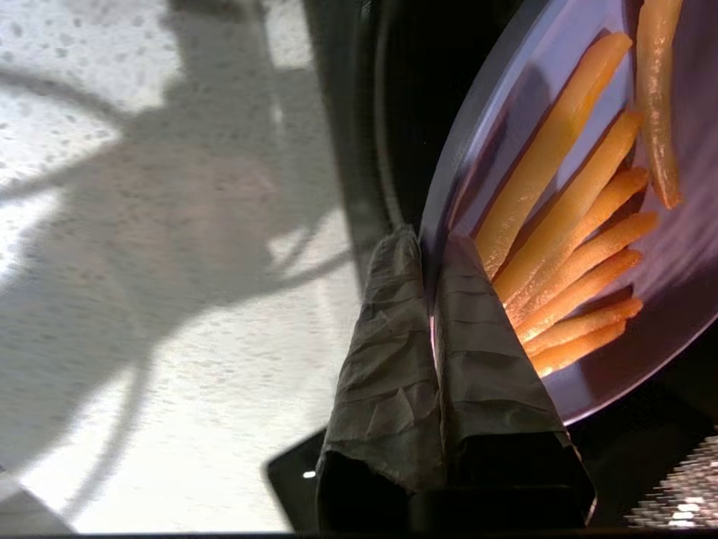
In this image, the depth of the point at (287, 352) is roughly 0.287 metres.
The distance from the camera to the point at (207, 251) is 0.224 metres.
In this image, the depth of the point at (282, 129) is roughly 0.212 metres.
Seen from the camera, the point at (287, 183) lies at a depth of 0.226 metres.
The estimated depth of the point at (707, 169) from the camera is 0.198 metres.
